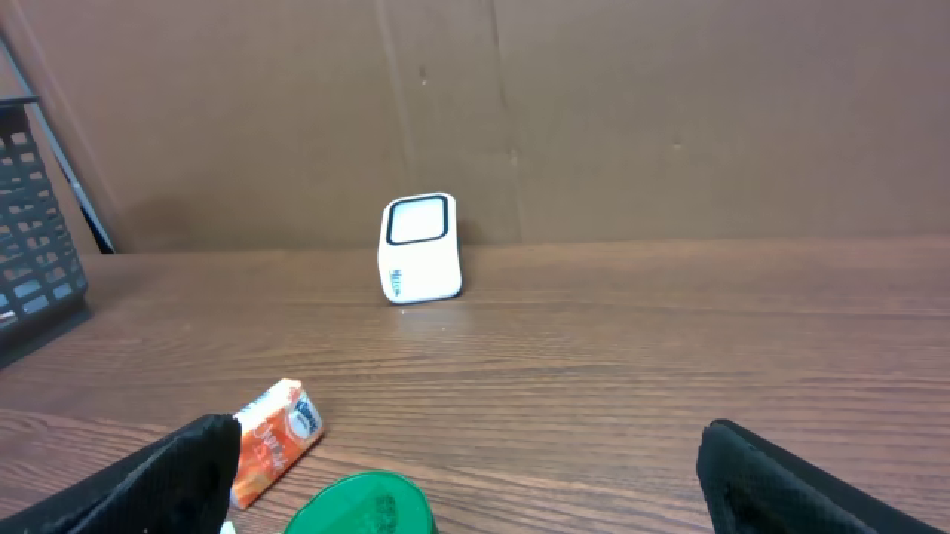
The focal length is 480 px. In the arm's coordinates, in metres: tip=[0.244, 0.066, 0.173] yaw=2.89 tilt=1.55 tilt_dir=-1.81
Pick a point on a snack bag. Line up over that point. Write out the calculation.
Snack bag: pixel (282, 424)
Going straight down, the gripper lands: below the image
Error right in the image ≈ -0.158 m
Error up in the image ≈ 0.181 m
Image right, in the arm's axes = (cos(yaw), sin(yaw)) = (cos(2.89), sin(2.89)) = (-0.969, 0.249)
Image up, in the arm's axes = (-sin(yaw), cos(yaw)) = (-0.249, -0.969)
Move = error right × image right + error up × image up = -0.158 × (-0.969, 0.249) + 0.181 × (-0.249, -0.969) = (0.108, -0.215) m
Target = tip + move = (0.244, 0.066) + (0.108, -0.215) = (0.352, -0.149) m
Length of the move = √(0.108² + (-0.215)²) = 0.241 m
Already lined up (within 0.02 m)? 0.241 ≥ 0.02, so no
